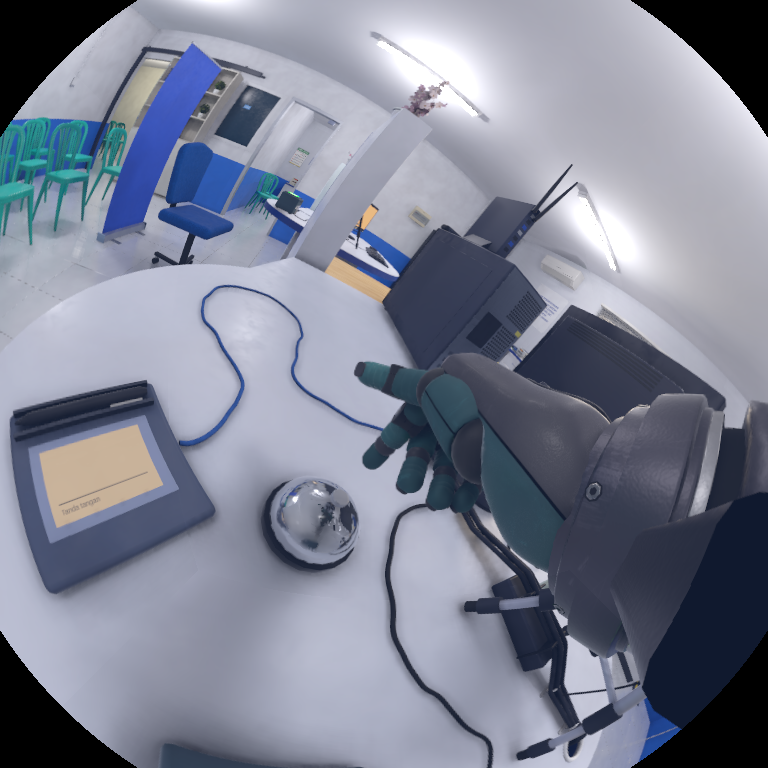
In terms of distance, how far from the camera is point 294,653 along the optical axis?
0.391ft

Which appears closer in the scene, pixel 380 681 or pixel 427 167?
pixel 380 681

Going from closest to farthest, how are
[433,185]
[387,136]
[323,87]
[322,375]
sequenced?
[322,375], [387,136], [323,87], [433,185]

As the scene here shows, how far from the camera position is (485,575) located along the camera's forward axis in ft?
0.92

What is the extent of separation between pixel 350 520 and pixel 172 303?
36.3 centimetres

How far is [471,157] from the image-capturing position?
2.76 m

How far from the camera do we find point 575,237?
8.845 feet

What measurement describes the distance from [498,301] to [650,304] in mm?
3626

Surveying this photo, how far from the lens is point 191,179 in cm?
113.0

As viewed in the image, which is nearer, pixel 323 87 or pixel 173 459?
pixel 173 459

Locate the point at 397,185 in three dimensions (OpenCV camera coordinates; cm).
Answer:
(20.9, -307.2, 348.6)

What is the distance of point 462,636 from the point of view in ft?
0.63

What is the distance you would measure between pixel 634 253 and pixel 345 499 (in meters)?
3.42

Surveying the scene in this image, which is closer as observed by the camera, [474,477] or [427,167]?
[474,477]

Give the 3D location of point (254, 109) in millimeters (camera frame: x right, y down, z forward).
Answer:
(-1830, -3880, 2164)

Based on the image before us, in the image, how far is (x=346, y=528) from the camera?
189 millimetres

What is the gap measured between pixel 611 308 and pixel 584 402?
428.8 cm

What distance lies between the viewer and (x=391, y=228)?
3955mm

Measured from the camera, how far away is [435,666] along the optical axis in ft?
0.50

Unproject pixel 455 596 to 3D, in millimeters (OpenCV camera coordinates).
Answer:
(79, 235, 234)

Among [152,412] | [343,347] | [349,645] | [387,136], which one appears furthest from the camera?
[387,136]

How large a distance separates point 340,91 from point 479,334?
4451 mm

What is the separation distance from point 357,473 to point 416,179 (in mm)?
4608
